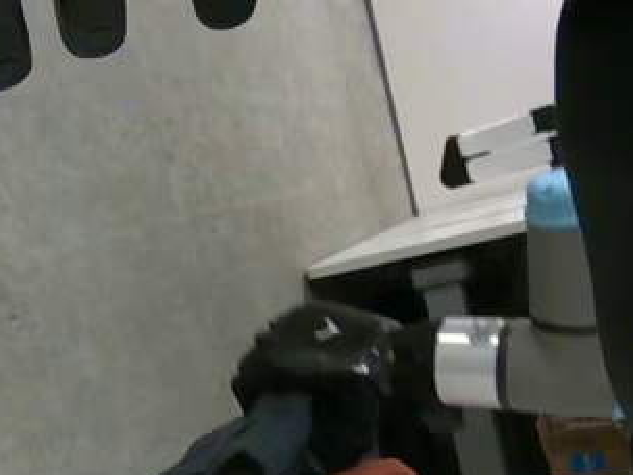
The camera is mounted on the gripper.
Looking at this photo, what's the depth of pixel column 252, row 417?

Roughly 58.8 centimetres

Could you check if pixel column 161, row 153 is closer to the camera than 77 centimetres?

No

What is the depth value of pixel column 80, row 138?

Roughly 114.1 centimetres

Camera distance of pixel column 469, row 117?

Roughly 261.9 centimetres

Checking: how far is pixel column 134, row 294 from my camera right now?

Roughly 117.2 centimetres

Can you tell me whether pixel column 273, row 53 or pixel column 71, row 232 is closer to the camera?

Pixel column 71, row 232

